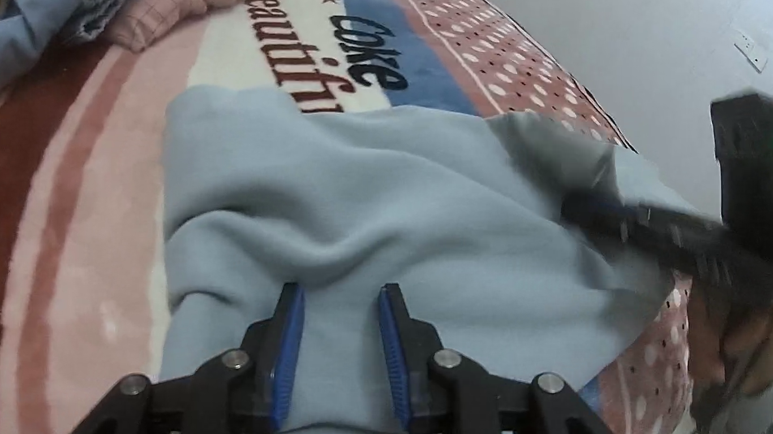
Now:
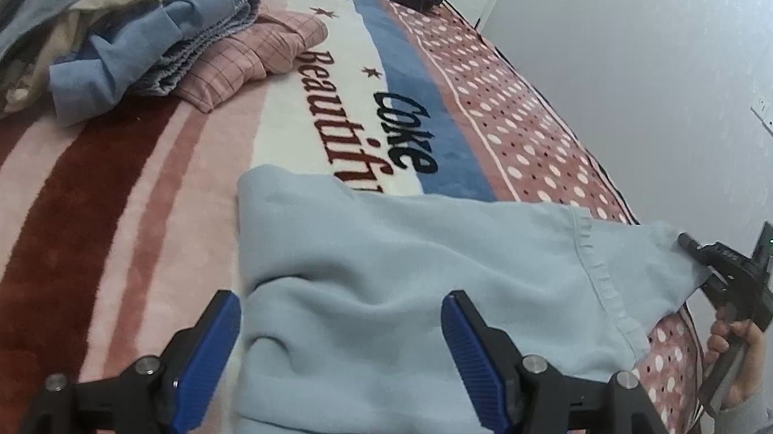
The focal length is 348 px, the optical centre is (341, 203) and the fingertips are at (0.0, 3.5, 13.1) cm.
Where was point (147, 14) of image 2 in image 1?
out of view
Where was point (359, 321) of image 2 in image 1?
[312, 263]
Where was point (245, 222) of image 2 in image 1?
[169, 154]
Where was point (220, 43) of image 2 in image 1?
out of view
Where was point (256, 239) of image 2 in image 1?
[178, 170]
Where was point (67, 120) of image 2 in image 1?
out of view
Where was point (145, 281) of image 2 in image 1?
[58, 243]
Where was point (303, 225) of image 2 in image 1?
[236, 147]
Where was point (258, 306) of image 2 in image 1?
[183, 252]
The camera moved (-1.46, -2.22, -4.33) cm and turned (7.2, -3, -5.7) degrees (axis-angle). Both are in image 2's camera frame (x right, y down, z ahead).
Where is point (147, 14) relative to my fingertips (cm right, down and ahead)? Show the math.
Match in image 1: out of view, so can't triangulate
Depth by eye: about 20.6 cm
Right of the camera: about -14.9 cm
Down from the camera: about -14.5 cm
From the fingertips = (right, down, depth) - fingertips = (-14.9, -14.5, 20.6) - (0.0, 3.5, 13.1) = (-14.9, -18.0, 7.5) cm
Between the fingers? no
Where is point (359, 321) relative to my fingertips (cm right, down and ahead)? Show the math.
Match in image 1: (312, 263)
Lens distortion: small
Corrected for the turn = (312, 263) rotated by (-7.2, 3, 5.7) degrees = (322, 307)
Parallax in x = 322 - 359 = -37 px
Pixels from centre = 322 - 341 = -19 px
Depth = (focal length * move right - pixels from centre * move ahead) / parallax = (348 * (-1.46) - (-19) * (-4.33)) / (-37) = (-508.08 - 82.27) / (-37) = -590.35 / (-37) = 16.0 cm
Right of the camera: about 0.9 cm
Down from the camera: about 5.6 cm
From the fingertips = (right, down, depth) - fingertips = (0.9, 5.6, 16.0) - (0.0, 3.5, 13.1) = (0.9, 2.1, 2.9) cm
Between the fingers? no
